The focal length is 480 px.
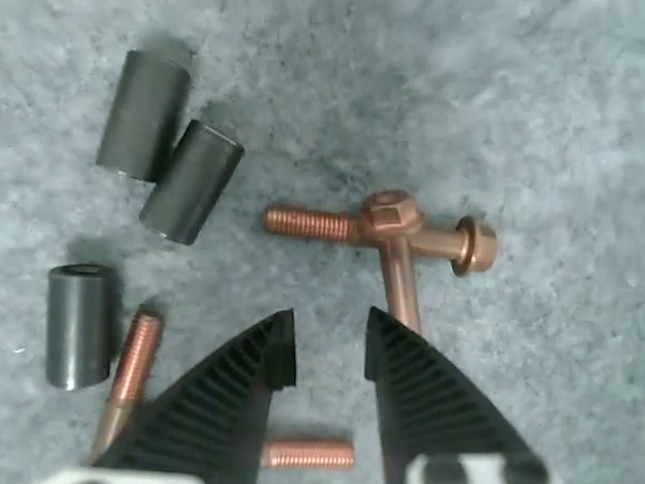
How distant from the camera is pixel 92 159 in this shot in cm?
15.1

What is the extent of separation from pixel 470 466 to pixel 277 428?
0.108 m

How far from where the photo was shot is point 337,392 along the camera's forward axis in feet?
0.565

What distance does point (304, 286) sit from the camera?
0.165m

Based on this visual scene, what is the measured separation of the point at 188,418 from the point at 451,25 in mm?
143

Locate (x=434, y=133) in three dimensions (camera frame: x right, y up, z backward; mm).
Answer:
(38, 37, -164)

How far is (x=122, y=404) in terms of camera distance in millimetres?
152

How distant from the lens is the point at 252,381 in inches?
3.95

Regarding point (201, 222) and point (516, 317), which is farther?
point (516, 317)

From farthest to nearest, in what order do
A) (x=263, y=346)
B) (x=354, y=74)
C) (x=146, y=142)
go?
(x=354, y=74) > (x=146, y=142) > (x=263, y=346)

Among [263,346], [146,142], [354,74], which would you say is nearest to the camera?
[263,346]

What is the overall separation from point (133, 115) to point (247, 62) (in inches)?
1.58

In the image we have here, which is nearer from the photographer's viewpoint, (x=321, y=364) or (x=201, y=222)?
(x=201, y=222)

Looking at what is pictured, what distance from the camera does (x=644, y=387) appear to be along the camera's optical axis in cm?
18.9

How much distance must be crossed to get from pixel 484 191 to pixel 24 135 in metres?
0.149

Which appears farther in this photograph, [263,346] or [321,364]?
[321,364]

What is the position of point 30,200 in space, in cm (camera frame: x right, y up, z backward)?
(-9.0, 1.3, -15.0)

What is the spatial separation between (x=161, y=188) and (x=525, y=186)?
0.122m

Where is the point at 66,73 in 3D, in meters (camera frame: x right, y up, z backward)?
(-0.078, 0.051, -0.147)

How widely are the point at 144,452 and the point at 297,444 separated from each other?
0.311 feet

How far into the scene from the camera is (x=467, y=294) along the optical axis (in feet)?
0.570

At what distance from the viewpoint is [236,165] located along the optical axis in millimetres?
157

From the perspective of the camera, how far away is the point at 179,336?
6.36 inches
